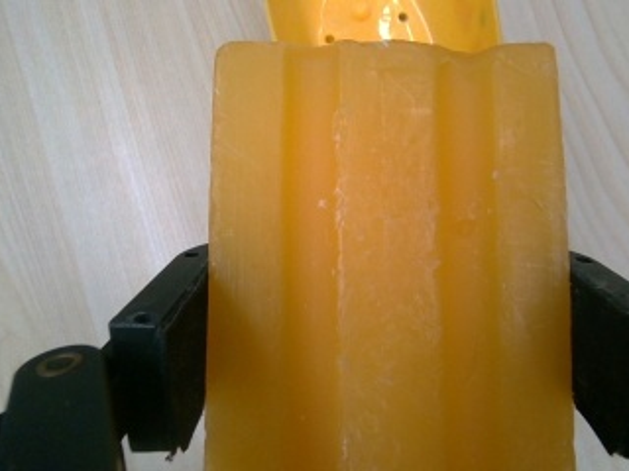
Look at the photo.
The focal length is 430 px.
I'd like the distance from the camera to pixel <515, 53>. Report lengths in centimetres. 8.1 cm.
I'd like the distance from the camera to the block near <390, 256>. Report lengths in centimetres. 7.7 cm.
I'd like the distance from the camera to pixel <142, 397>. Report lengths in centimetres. 6.8 cm.
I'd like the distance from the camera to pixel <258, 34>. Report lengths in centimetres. 20.0 cm.
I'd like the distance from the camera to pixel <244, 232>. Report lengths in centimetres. 8.1 cm.
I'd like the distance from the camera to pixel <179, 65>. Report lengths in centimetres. 20.0 cm.
